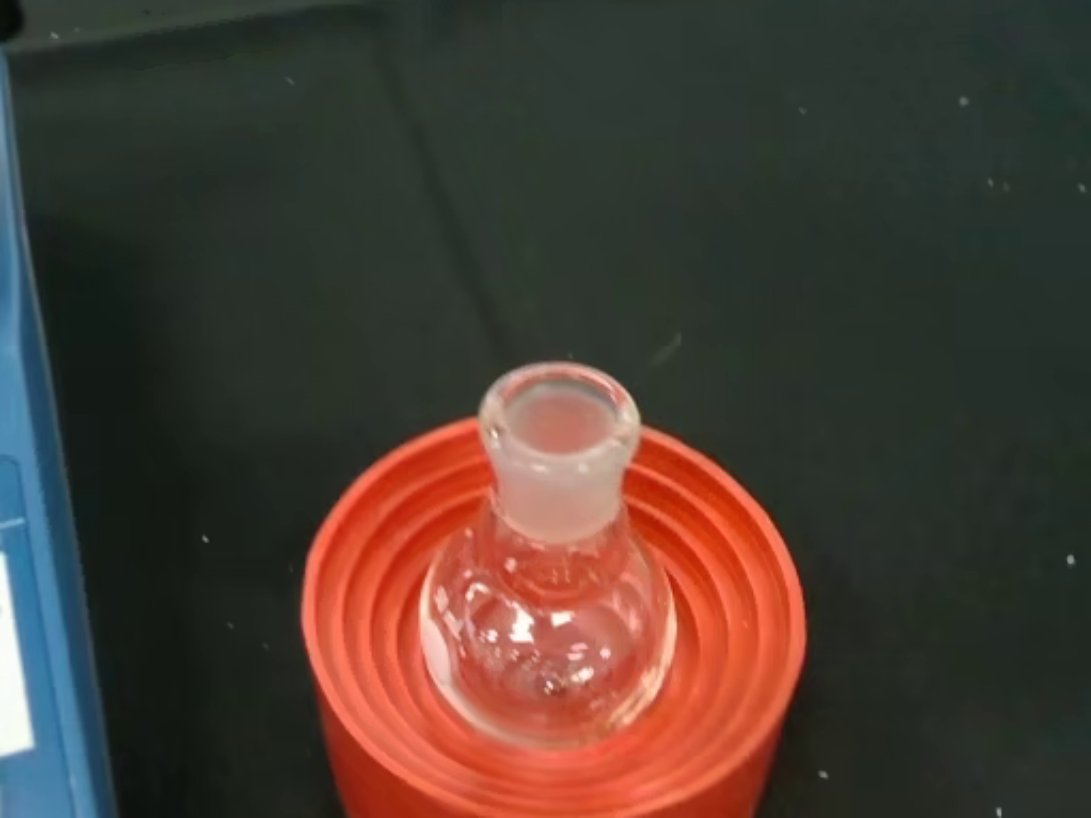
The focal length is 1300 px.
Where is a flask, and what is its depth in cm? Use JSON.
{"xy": [556, 584], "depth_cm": 23.0}
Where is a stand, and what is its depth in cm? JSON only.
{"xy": [368, 725], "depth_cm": 23.3}
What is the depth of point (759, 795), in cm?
25.4
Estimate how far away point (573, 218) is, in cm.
39.9
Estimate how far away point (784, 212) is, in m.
0.396
